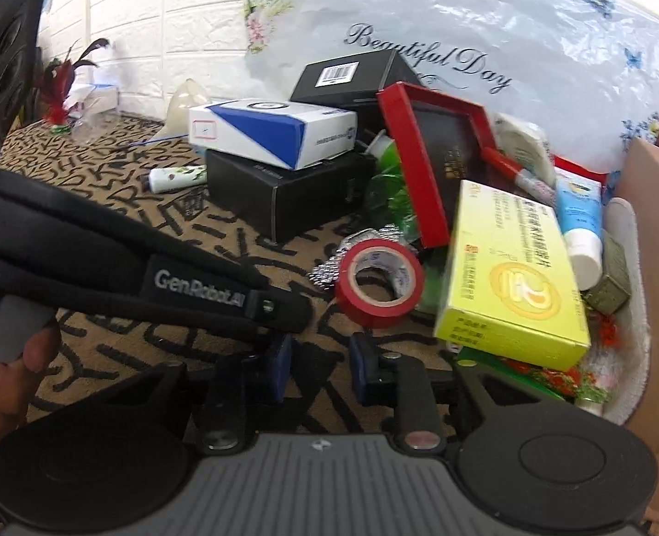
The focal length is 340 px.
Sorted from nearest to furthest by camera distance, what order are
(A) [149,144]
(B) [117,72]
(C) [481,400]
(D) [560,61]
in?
(C) [481,400], (D) [560,61], (A) [149,144], (B) [117,72]

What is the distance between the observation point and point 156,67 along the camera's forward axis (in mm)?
473

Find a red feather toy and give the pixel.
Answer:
(62, 92)

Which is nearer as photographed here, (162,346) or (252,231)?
(162,346)

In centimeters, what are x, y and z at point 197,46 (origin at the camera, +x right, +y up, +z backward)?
(-20.0, 33.5, -41.3)

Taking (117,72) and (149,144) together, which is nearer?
(149,144)

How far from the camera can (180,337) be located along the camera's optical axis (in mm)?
168

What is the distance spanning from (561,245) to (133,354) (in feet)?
0.772

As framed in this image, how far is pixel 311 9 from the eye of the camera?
29.8cm

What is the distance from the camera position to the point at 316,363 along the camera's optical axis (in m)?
0.161

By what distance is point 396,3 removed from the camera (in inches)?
10.04

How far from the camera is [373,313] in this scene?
17.0cm

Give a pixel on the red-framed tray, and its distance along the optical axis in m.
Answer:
(442, 161), 0.221 m

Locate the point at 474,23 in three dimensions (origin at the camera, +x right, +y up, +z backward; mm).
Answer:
(132, 219, -231)

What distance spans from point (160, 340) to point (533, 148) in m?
0.278

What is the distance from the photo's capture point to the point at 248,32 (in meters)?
0.349

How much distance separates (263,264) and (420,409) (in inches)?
6.40

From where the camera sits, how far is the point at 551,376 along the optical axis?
124 millimetres

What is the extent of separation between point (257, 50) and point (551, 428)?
1.482 feet
